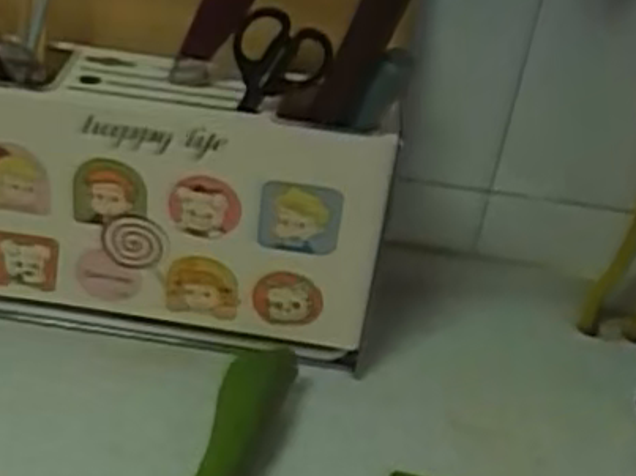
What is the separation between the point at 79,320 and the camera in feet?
2.75

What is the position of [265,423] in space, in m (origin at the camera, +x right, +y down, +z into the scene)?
(-0.041, 0.145, 0.760)

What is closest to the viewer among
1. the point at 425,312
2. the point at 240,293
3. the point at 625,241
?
the point at 240,293

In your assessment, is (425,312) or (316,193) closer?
(316,193)

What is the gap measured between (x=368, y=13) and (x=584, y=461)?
0.43m

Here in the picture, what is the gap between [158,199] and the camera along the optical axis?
0.75 m

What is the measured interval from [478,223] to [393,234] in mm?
83

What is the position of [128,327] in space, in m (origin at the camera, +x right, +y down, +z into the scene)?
(-0.164, 0.077, 0.837)

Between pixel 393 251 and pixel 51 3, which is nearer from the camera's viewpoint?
pixel 51 3

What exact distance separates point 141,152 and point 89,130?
0.04 m

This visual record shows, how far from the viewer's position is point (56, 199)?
75.4 centimetres

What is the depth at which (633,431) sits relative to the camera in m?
0.83

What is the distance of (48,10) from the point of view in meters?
0.82

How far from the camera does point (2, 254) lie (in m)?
0.79

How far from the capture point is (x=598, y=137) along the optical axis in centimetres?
90.3

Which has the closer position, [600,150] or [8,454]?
[8,454]

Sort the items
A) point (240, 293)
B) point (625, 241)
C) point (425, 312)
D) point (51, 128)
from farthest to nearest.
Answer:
point (425, 312)
point (625, 241)
point (240, 293)
point (51, 128)

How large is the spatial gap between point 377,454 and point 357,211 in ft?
0.62

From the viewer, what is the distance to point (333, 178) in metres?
0.72

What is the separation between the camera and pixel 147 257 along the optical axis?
30.81 inches

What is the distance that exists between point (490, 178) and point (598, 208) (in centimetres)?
10.7

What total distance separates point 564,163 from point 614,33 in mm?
134

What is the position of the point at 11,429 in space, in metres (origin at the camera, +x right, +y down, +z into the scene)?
(-0.244, 0.153, 0.764)
